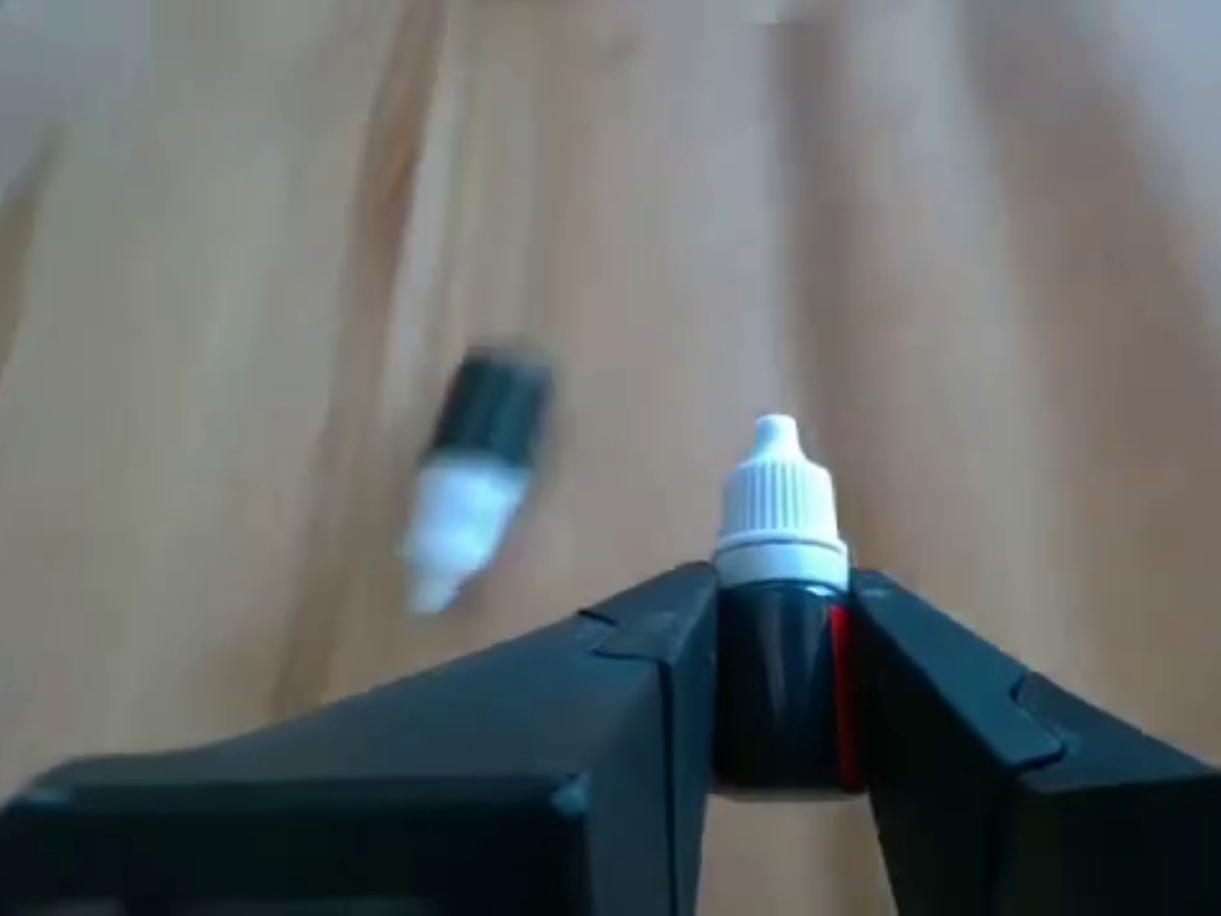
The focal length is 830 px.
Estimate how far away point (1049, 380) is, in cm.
15.8
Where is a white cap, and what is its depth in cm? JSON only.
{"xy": [782, 545], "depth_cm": 9.7}
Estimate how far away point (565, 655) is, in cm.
6.9
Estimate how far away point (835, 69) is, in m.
0.198
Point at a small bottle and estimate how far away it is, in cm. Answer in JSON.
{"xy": [782, 749], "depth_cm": 8.6}
